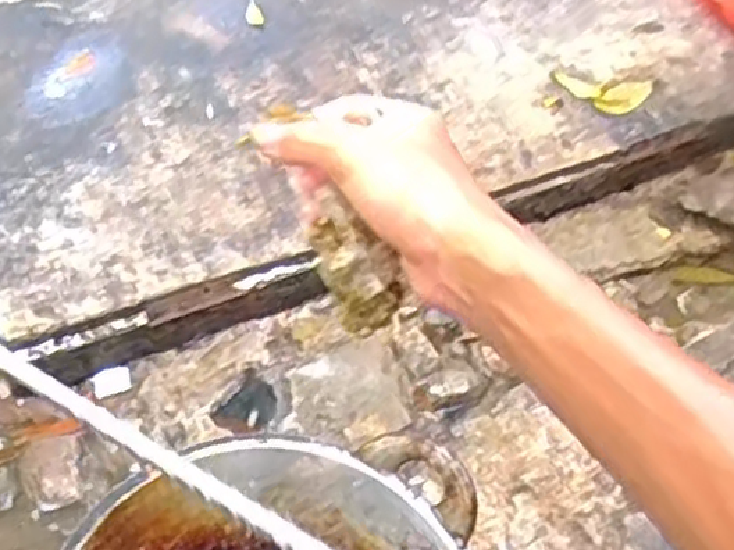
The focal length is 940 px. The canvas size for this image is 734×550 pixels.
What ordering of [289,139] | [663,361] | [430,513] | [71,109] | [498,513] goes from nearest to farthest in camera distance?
[663,361] → [289,139] → [430,513] → [498,513] → [71,109]

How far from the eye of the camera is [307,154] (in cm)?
42.5

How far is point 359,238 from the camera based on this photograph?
438 mm

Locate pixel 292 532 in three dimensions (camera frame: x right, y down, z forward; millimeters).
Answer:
(-28, 96, 344)

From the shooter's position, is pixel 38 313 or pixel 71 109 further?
pixel 71 109

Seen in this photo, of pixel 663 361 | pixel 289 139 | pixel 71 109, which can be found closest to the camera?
pixel 663 361

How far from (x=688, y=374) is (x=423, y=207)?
0.120 m

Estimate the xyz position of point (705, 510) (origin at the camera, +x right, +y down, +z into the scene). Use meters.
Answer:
(0.119, 0.084, 0.343)

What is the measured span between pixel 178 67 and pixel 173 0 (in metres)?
0.113

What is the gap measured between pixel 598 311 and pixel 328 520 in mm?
464

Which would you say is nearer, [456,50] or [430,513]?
[430,513]

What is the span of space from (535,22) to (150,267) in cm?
54.7

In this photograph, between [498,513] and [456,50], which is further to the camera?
[456,50]

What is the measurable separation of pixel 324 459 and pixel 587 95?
530 mm

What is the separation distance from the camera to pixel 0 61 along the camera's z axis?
989mm

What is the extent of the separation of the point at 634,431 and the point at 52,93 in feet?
2.590

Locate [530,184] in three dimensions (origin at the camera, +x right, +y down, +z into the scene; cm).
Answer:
(16.5, -9.3, 98.8)

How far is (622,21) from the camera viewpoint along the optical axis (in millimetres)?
1131

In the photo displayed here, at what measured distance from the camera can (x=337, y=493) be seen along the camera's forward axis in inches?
30.33

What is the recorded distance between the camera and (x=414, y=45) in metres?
1.070

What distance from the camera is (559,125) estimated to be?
1.027m

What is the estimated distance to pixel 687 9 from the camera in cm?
115.8

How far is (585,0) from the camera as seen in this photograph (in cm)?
114.1
